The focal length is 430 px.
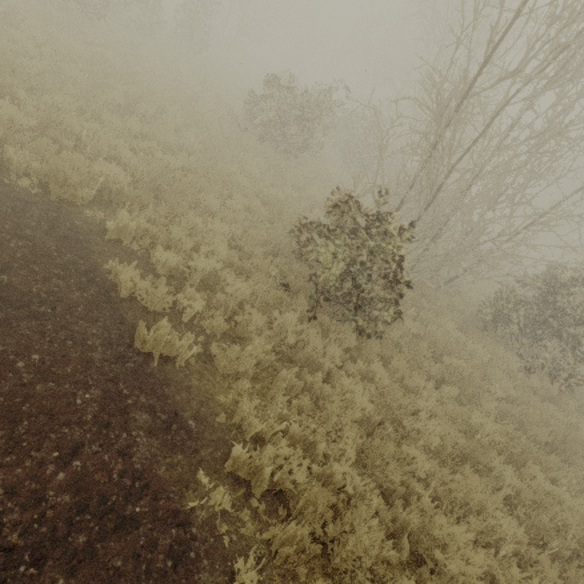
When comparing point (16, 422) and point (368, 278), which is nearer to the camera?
point (16, 422)

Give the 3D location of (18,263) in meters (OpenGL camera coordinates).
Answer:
(-3.40, 0.39, -5.46)

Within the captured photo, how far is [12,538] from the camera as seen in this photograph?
3481mm

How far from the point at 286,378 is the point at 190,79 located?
1596 cm

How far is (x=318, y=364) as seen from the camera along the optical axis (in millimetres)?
7001

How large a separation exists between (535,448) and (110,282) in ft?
25.2

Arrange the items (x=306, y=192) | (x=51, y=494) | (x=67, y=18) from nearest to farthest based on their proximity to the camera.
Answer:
1. (x=51, y=494)
2. (x=306, y=192)
3. (x=67, y=18)

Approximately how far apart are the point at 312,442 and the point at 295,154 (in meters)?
13.4

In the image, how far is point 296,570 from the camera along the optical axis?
445 centimetres

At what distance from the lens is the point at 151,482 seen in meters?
4.35

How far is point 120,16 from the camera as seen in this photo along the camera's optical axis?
2121 centimetres

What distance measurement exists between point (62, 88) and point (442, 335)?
1007cm

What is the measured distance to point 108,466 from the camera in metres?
4.24

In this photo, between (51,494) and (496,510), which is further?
(496,510)

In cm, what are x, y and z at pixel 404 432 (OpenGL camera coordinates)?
(181, -219, -706)

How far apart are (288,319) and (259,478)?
2.50 metres

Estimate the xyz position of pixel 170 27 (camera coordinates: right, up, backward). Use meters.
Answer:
(-8.42, 18.34, -27.81)

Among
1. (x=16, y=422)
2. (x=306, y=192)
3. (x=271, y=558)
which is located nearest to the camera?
(x=16, y=422)

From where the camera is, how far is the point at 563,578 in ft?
20.2

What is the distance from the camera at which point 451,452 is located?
6.59 meters

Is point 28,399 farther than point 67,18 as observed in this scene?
No

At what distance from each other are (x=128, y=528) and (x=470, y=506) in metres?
4.51

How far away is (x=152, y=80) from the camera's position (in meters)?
14.4
